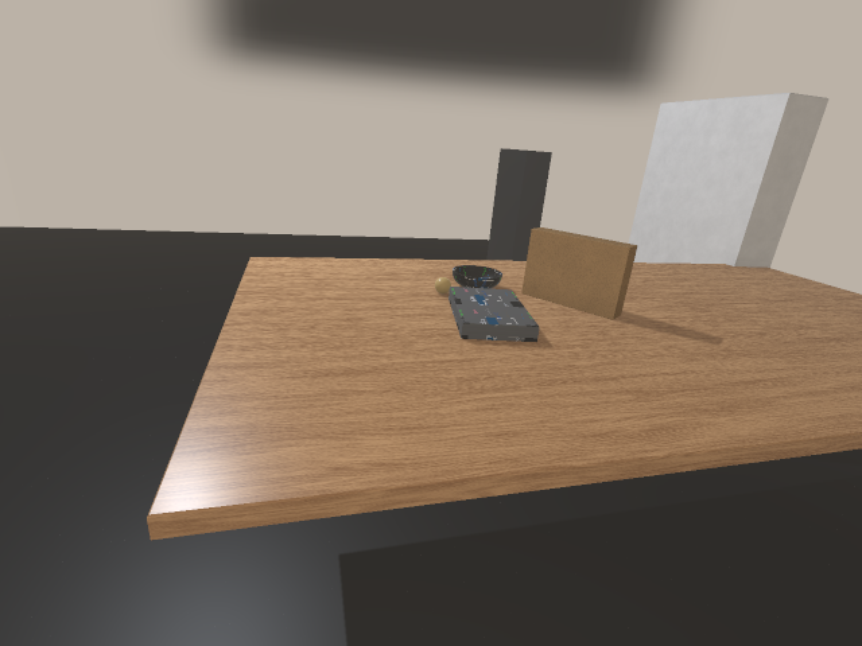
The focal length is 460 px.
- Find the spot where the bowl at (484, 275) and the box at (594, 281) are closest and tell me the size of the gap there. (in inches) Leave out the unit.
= 2.1
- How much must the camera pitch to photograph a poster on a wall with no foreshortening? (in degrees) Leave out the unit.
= 21
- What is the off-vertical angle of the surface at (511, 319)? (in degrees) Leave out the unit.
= 89
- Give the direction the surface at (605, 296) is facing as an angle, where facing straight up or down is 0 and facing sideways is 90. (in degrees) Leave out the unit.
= 90
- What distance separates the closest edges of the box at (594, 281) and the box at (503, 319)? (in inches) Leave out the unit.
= 3.6
